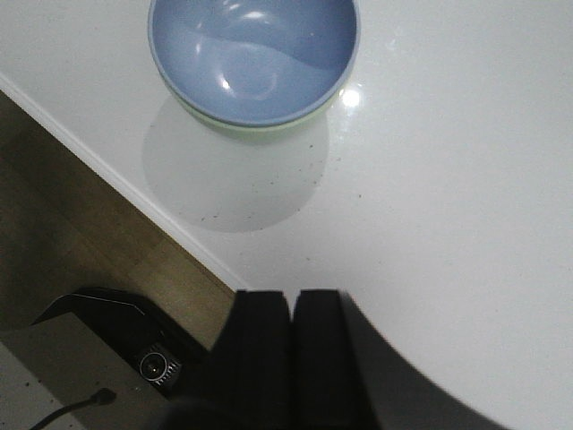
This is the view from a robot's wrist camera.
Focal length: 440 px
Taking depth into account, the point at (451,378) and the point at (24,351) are 61.9 cm apart.
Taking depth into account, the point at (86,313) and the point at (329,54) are 84.1 cm apart.
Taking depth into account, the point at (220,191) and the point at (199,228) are 3.2 cm apart.
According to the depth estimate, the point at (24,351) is 65.3 cm from the camera.
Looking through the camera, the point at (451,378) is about 28.8 cm away.
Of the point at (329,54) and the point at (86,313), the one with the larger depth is the point at (86,313).
